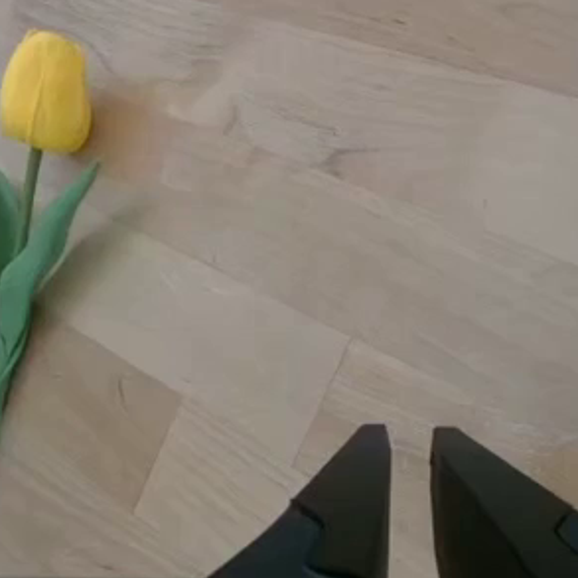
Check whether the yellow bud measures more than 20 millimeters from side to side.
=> Yes.
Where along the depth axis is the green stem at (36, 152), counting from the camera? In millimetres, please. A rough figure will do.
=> ~269 millimeters.
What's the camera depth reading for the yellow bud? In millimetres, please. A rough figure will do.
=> ~246 millimeters.
